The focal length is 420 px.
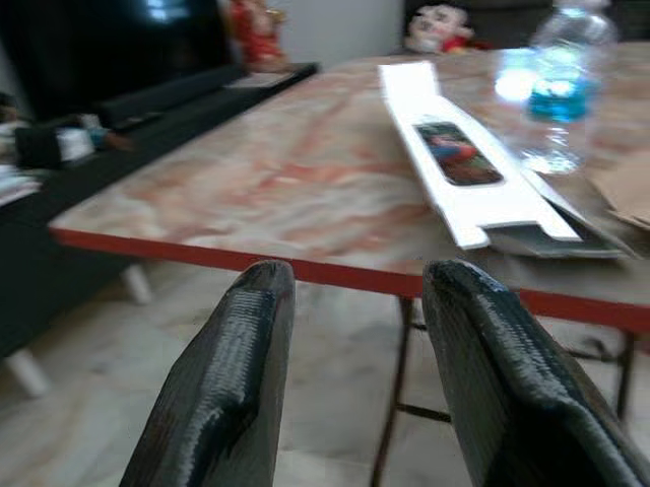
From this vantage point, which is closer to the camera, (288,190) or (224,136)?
(288,190)

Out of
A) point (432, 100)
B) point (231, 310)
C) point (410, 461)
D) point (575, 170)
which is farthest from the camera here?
point (410, 461)

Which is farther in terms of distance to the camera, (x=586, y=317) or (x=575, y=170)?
(x=575, y=170)

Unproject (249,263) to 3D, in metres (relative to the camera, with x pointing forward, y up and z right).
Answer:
(0.298, -0.016, -0.055)

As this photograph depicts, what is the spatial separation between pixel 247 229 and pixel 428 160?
0.481 ft

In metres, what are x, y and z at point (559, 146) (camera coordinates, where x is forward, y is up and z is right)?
(0.335, 0.076, 0.189)

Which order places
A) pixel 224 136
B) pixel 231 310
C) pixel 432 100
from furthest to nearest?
pixel 224 136 → pixel 432 100 → pixel 231 310

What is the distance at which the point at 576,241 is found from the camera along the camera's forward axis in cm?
22.7

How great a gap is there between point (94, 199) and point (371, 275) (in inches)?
12.29

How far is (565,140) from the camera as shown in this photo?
0.331 m

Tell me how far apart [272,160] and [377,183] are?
0.457ft

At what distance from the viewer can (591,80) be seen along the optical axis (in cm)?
30.7

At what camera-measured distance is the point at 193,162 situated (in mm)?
479

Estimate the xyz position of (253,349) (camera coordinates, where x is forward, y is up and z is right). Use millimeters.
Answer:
(61, -16, -11)

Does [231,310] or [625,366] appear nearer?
[231,310]

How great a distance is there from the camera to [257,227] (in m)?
0.325

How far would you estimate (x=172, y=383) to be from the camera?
60 millimetres

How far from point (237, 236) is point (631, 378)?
0.729m

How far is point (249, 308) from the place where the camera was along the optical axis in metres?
0.069

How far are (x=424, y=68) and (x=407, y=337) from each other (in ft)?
1.714

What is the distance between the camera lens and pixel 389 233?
0.292 meters

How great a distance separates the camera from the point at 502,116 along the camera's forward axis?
0.499m

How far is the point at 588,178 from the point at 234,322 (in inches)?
13.64
